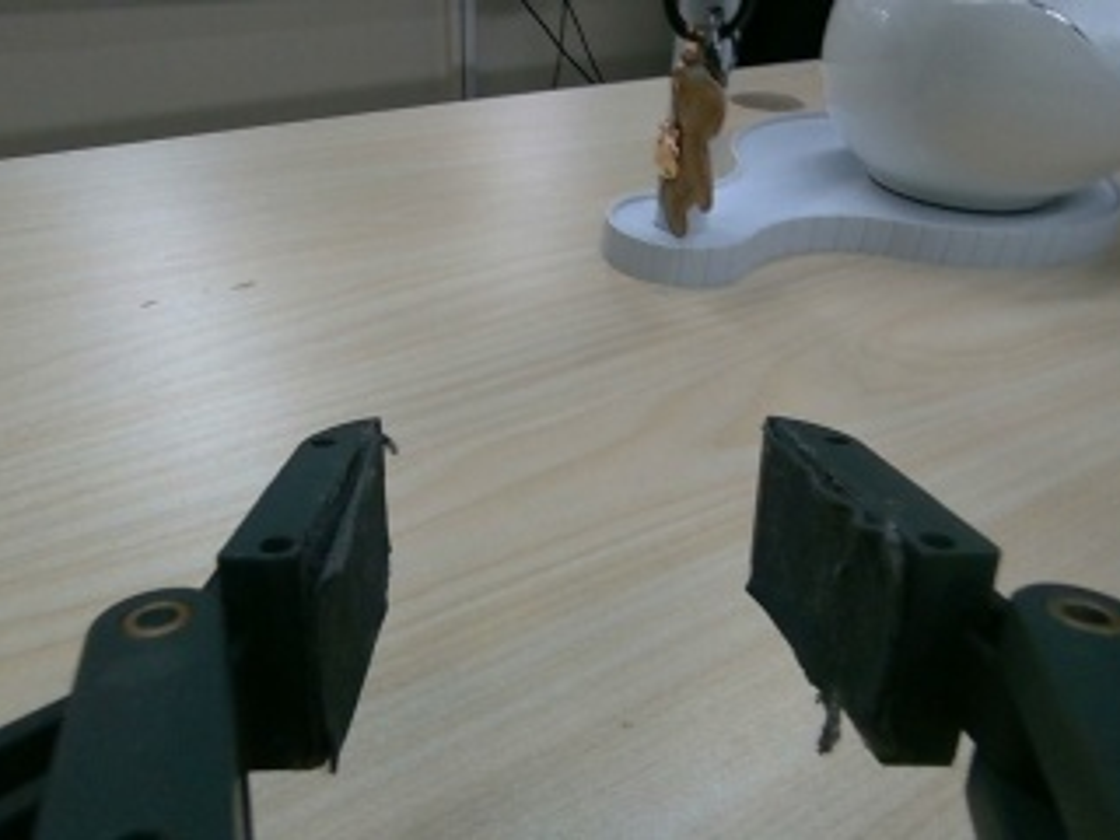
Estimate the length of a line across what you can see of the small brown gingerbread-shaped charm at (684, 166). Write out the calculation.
Actual size ≈ 6.0 cm
Endpoints: (676, 236), (699, 55)
Size in the image = √((699 - 676)² + (236 - 55)²) = 182 px
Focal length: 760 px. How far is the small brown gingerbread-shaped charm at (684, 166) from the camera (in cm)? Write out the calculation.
Distance from the camera = focal length × actual size / size in the image = 760 × 6.0 / 182 = 25.1 cm
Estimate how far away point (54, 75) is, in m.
1.210
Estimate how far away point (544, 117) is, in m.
0.442
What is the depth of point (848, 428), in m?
0.209
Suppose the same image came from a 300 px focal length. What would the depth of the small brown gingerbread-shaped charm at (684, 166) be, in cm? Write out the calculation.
Distance from the camera = focal length × actual size / size in the image = 300 × 6.0 / 182 = 9.9 cm
